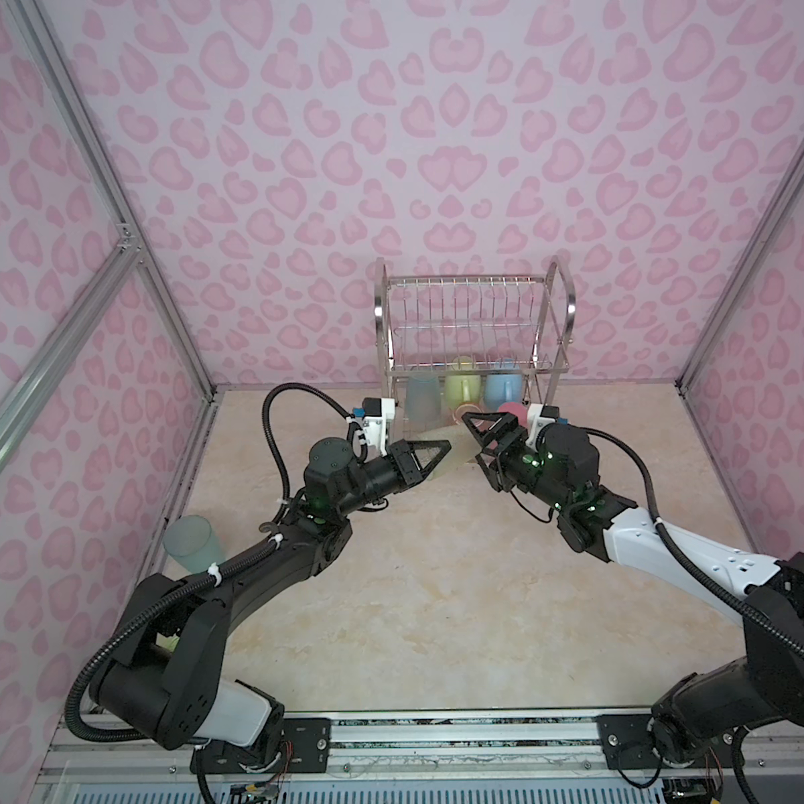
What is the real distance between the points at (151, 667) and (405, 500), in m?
0.618
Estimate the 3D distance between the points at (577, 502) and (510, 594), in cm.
31.5
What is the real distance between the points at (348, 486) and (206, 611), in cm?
24.8
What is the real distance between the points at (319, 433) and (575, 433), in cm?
65.6
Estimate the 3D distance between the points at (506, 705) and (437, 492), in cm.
40.5
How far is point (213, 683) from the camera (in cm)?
46.3
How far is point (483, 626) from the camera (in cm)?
86.3
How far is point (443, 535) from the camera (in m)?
0.978
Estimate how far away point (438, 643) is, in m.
0.848
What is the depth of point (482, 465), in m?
0.823
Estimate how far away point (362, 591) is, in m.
0.906
